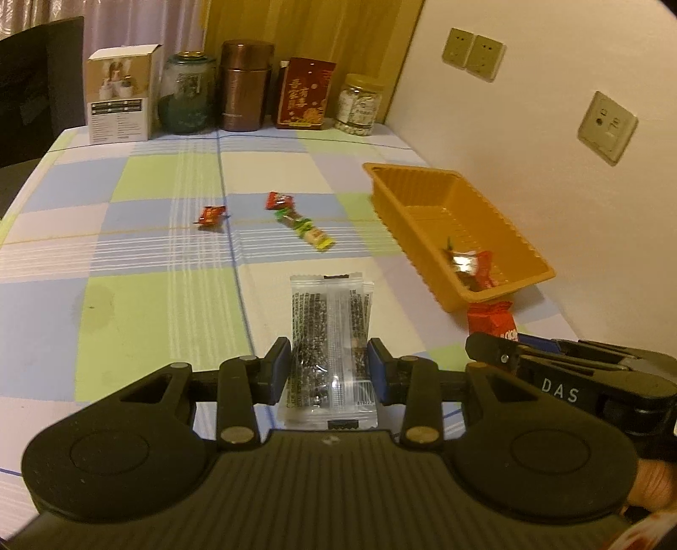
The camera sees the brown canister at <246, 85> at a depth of 539 millimeters.
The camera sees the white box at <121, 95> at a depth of 423 millimeters.
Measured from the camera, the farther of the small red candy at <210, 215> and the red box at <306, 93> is the red box.
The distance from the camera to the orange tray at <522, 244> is 416 millimeters.
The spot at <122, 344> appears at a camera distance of 244 millimeters.
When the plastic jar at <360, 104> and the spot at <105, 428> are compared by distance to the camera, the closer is the spot at <105, 428>.
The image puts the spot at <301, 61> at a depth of 540 millimeters.
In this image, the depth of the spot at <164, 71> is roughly 461 millimeters.
